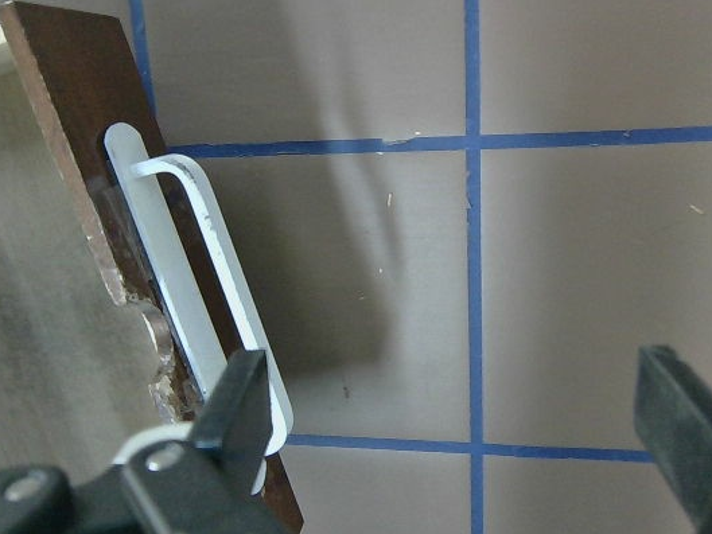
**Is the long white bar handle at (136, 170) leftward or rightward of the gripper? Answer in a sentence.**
Horizontally, the long white bar handle at (136, 170) is offset from the gripper to the left.

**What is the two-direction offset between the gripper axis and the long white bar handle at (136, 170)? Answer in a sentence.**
Aligning the claw with the long white bar handle at (136, 170) in the tool frame takes 144 millimetres left and 28 millimetres up.

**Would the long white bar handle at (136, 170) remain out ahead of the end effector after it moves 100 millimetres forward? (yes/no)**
Yes.

